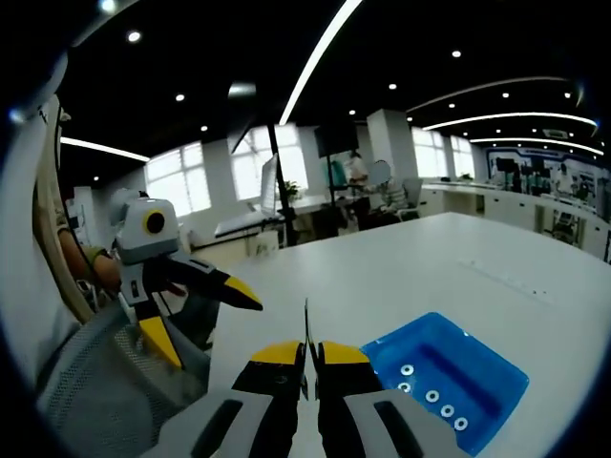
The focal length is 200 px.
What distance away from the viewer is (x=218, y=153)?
3679 millimetres

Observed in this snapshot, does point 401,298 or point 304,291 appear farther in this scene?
point 304,291

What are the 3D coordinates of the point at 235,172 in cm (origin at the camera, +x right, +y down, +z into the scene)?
(-153.4, -153.9, 387.5)

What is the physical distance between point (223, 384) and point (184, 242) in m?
4.247

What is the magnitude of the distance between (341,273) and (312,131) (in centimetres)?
444.7

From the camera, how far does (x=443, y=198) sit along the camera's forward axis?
2.406 meters

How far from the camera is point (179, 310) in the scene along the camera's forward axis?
71.9 centimetres

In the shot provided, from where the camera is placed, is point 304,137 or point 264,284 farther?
point 304,137

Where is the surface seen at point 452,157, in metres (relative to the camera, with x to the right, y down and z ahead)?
(4.463, -2.698, 4.624)

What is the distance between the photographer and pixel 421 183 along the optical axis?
1994mm

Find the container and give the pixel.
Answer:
[487, 376]

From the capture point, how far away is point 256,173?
13.084 feet

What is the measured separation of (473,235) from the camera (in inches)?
21.92

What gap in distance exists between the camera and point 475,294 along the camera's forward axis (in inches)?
10.86

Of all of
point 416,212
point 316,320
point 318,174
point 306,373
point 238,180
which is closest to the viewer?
point 306,373

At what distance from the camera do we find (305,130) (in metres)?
4.006

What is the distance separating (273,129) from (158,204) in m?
0.800

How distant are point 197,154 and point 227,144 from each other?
71.1 centimetres
